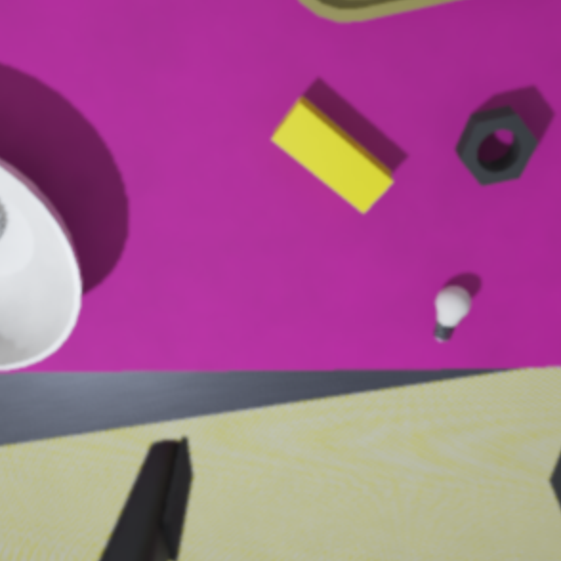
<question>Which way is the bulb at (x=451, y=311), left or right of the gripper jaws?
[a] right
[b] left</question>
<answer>[a] right</answer>
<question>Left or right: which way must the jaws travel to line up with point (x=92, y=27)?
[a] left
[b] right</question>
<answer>[a] left</answer>
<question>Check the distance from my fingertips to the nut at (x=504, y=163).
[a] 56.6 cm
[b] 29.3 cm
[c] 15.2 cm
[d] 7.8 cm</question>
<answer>[b] 29.3 cm</answer>
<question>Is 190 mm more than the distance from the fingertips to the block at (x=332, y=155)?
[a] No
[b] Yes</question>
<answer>[a] No</answer>
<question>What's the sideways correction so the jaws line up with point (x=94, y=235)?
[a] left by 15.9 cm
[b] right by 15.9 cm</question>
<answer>[a] left by 15.9 cm</answer>
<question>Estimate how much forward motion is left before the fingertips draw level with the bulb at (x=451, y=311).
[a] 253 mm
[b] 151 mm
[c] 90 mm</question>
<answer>[a] 253 mm</answer>
